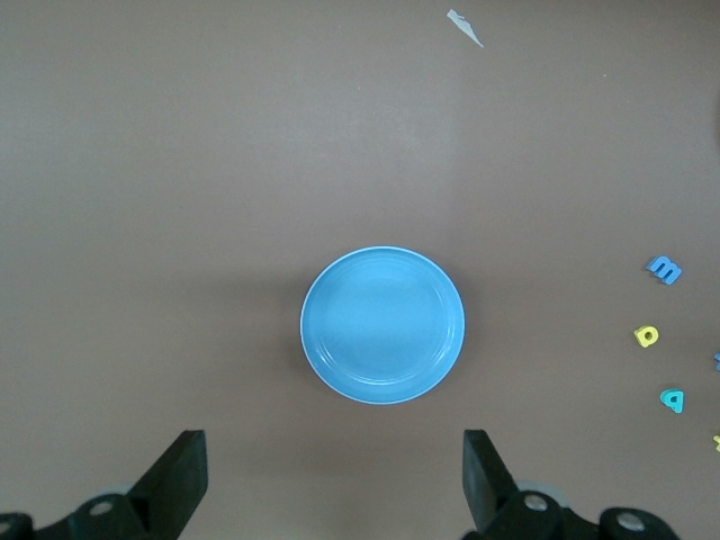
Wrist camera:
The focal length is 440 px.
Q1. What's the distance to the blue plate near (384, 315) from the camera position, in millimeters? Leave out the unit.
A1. 537

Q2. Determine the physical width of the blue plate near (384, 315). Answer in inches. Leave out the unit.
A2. 7.7

